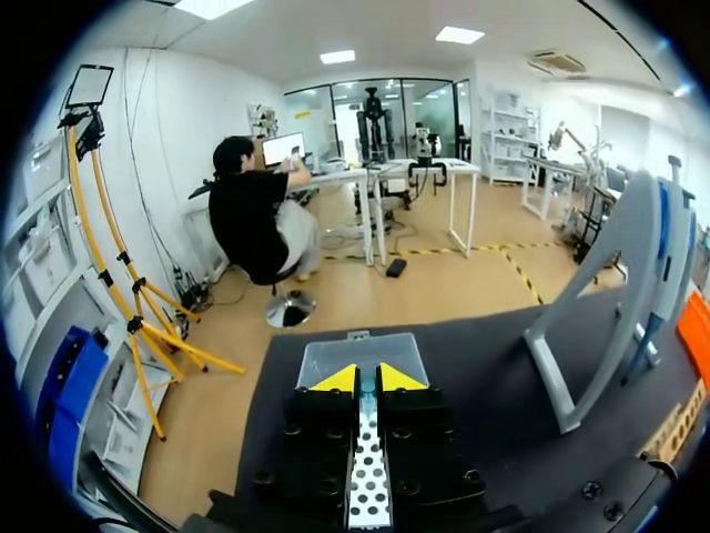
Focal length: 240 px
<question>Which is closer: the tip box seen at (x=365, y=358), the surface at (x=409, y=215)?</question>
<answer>the tip box seen at (x=365, y=358)</answer>
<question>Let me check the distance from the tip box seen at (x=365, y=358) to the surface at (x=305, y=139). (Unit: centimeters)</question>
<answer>564.3cm</answer>
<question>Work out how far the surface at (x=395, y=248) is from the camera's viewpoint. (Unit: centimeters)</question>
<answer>207.4cm</answer>
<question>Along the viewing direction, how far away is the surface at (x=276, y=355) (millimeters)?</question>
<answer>318mm</answer>
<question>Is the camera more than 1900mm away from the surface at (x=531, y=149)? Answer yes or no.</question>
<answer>yes</answer>
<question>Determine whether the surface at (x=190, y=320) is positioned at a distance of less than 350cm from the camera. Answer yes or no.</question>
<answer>yes</answer>
